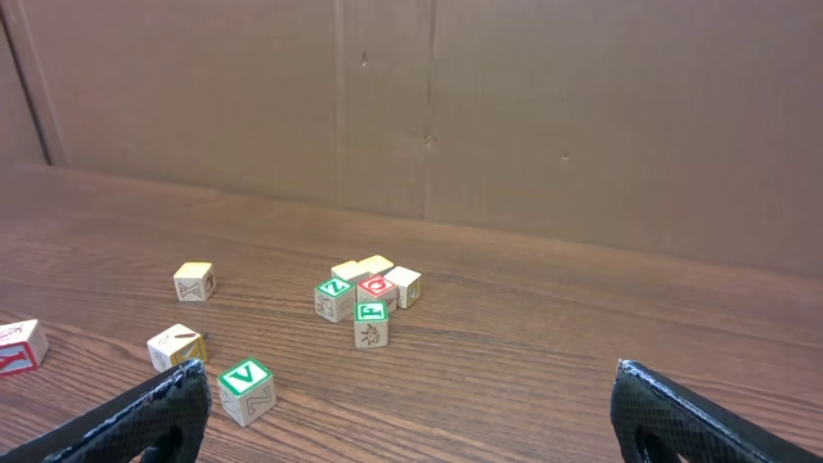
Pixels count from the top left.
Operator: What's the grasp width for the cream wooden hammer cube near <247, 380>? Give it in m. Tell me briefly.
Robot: The cream wooden hammer cube near <247, 380> measures 0.04 m across.
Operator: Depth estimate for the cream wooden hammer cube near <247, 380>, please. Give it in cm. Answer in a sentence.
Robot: Seen from the camera, the cream wooden hammer cube near <247, 380> lies at a depth of 30 cm.
